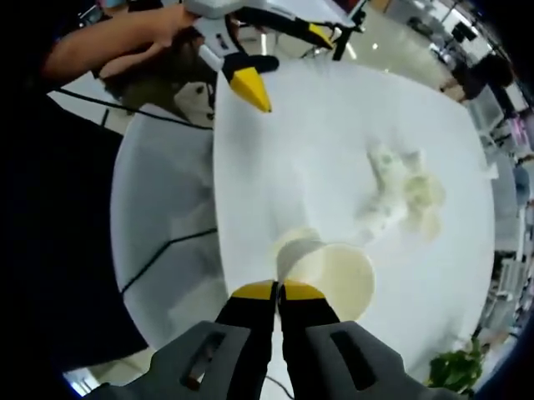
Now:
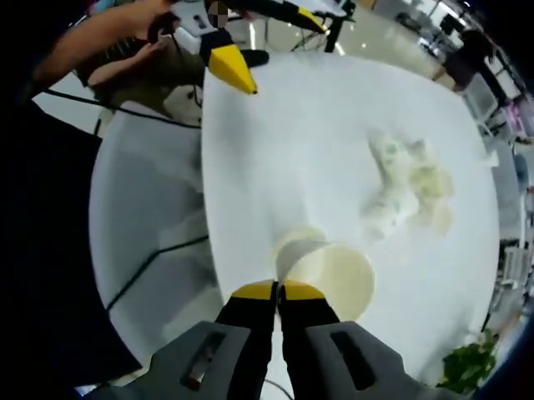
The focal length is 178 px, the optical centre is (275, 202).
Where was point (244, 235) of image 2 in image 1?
[249, 230]
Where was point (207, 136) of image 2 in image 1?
[219, 139]
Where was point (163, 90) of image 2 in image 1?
[174, 86]
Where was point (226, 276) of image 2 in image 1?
[232, 269]
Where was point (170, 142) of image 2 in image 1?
[185, 142]
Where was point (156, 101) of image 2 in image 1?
[167, 97]
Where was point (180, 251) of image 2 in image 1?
[190, 242]
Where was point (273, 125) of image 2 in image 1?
[280, 131]
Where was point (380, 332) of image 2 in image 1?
[369, 329]
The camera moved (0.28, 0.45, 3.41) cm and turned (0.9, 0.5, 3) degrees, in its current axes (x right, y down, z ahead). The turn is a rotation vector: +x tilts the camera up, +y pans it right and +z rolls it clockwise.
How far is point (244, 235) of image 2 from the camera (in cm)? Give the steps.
Same point in image 1: (249, 230)
Lens distortion: small
Without the rotation = (249, 230) rotated by (-0.9, -0.5, -3) degrees = (249, 234)
Disparity in x = 249 - 244 = 5 px, too small to triangulate
Depth by eye: about 28.2 cm
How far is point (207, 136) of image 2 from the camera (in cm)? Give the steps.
Same point in image 1: (219, 139)
Lens distortion: too large to triangulate
Depth by eye: about 30.5 cm
